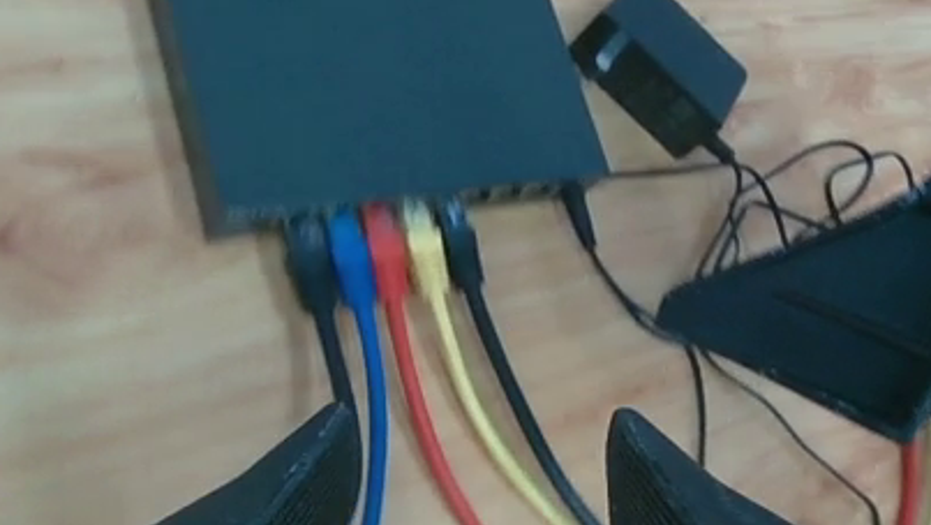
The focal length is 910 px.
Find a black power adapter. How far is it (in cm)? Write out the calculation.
Location: (645, 52)
Edges: (603, 12), (722, 121)
Apparent size = √((722 − 603)² + (121 − 12)²) = 161 px
True size ≈ 7.0 cm
Distance = focal length × true size / apparent size = 910 × 7.0 / 161 = 39.6 cm
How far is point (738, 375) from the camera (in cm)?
39.3
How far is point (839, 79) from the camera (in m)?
0.495
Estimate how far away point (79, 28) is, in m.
0.306
